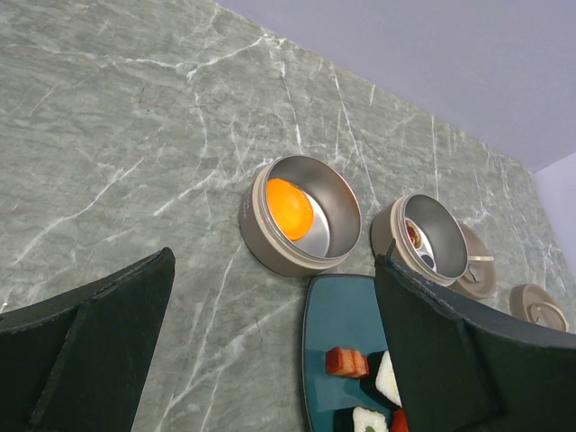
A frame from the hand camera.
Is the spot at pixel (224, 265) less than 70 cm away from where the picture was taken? Yes.
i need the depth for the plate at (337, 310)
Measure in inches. 13.3 in.
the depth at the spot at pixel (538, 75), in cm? 60.5 cm.
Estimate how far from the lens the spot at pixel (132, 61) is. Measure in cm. 36.1 cm.
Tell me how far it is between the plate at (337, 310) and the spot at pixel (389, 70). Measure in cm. 44.0 cm.
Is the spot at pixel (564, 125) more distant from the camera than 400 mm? Yes.
